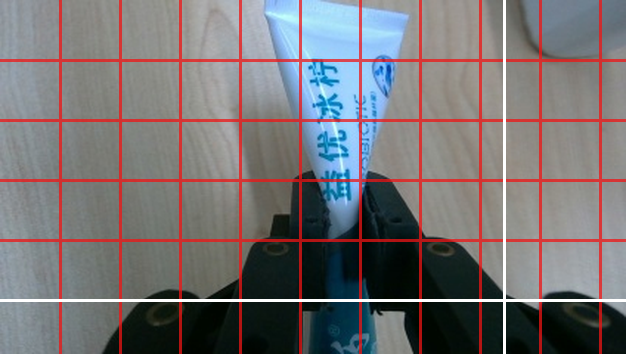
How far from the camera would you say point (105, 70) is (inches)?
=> 5.1
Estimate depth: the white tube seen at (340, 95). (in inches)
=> 3.4
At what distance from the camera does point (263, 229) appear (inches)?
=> 5.5
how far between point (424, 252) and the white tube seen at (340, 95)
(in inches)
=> 1.8
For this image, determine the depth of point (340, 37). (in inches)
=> 3.3
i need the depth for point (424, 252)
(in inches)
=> 2.7
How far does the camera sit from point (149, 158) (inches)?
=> 5.1
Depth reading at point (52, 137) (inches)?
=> 4.8
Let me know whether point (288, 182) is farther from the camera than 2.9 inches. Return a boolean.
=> true
